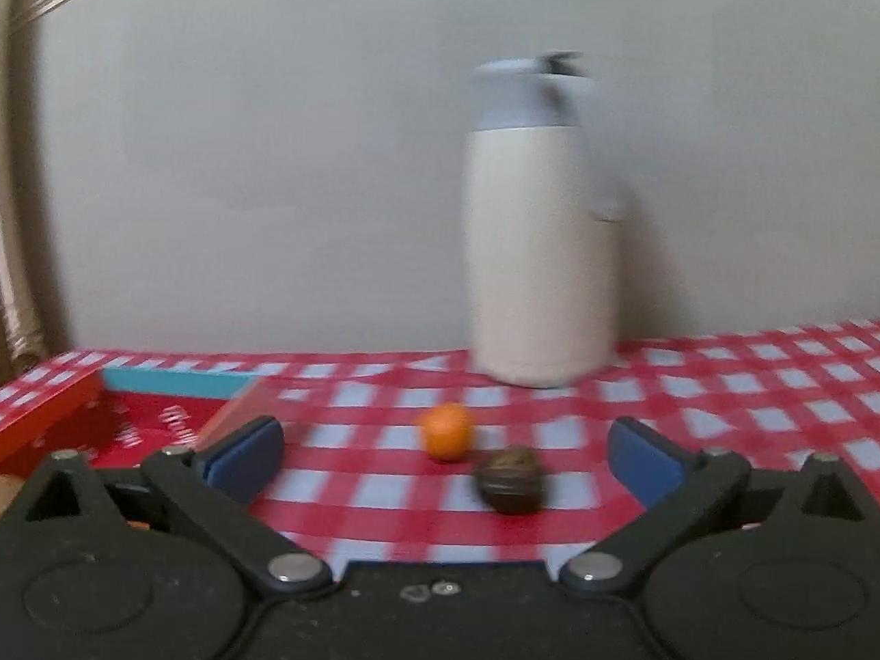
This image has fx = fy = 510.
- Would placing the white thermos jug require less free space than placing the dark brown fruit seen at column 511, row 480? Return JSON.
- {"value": "no"}
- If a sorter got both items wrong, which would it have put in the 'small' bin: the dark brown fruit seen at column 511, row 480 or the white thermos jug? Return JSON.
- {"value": "the white thermos jug"}
